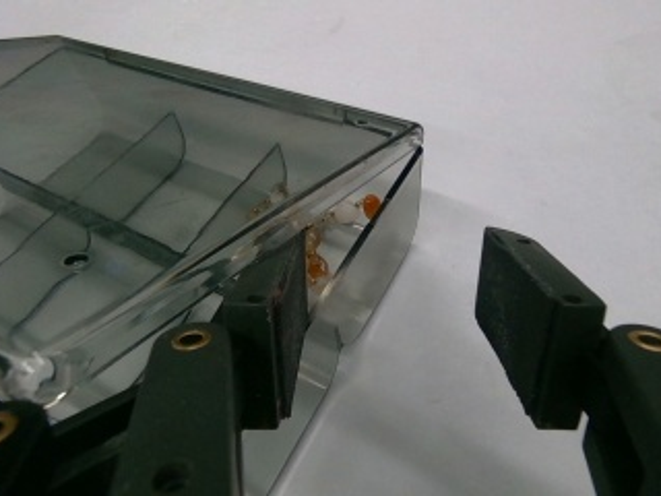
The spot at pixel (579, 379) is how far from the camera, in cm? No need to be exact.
7 centimeters
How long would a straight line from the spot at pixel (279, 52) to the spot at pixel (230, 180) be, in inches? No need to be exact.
4 inches
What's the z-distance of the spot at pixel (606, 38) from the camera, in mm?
239 millimeters
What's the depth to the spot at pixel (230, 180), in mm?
208 millimeters
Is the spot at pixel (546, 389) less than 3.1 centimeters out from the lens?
no
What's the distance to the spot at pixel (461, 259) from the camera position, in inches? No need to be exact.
7 inches
